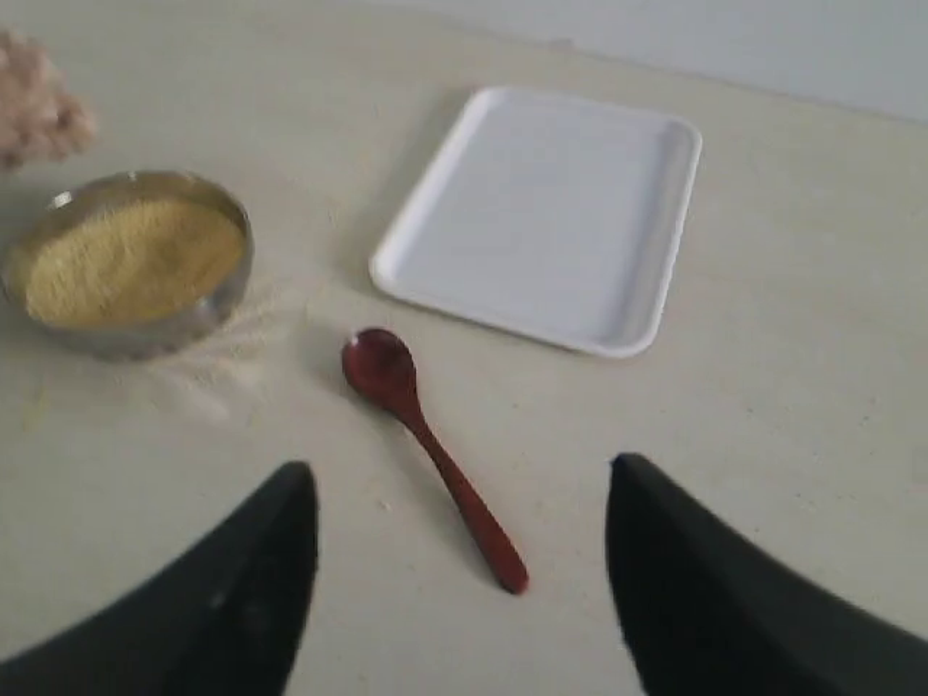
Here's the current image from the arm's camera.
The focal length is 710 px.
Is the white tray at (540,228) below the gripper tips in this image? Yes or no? No.
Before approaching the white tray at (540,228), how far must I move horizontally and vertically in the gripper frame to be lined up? Right 63 mm, down 48 mm.
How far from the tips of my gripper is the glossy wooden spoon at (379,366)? Around 309 mm.
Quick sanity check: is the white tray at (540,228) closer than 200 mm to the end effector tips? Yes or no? No.
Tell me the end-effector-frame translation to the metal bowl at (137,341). Left 175 mm, down 79 mm, forward 268 mm.
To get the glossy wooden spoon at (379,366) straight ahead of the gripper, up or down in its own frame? Down.
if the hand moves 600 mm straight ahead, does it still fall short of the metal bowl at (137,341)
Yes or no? No.
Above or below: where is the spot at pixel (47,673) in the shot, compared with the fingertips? Below.
